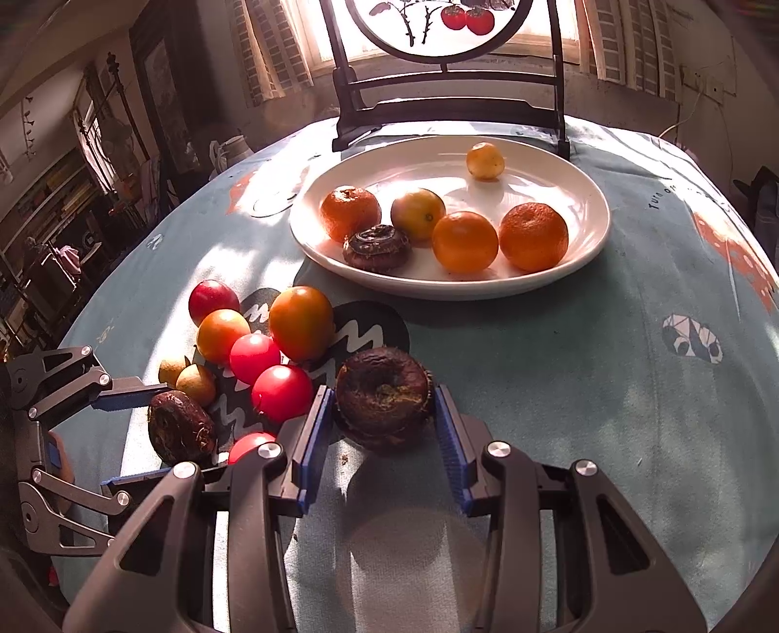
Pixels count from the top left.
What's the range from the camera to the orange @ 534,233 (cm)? 15.0cm or so.
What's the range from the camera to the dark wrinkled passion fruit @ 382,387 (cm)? 11.3cm or so.
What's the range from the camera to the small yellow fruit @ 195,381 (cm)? 15.1cm or so.
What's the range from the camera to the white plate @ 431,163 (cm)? 29.4cm or so.
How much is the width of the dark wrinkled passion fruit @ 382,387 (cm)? I'd put it at 3.7cm.
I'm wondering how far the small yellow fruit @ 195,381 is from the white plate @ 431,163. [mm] Straight line: 299mm.
